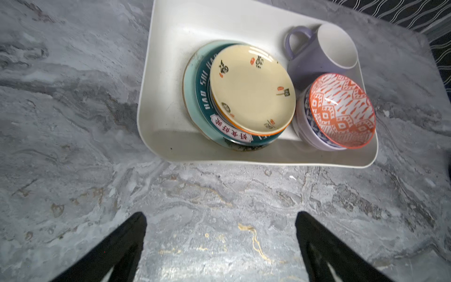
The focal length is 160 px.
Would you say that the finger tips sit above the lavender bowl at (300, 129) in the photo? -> No.
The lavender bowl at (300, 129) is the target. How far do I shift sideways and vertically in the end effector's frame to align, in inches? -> The in-plane displacement from the gripper axis to the lavender bowl at (300, 129) amounts to 5.6 inches right and 1.3 inches down.
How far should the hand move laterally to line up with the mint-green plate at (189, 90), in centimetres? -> 4.9 centimetres left to line up with the mint-green plate at (189, 90).
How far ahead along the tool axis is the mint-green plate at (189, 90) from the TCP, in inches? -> That'd be 7.6 inches.
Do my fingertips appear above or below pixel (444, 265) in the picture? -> In the picture, the fingertips are above pixel (444, 265).
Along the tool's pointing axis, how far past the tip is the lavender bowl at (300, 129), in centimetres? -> About 19.1 centimetres along the axis.
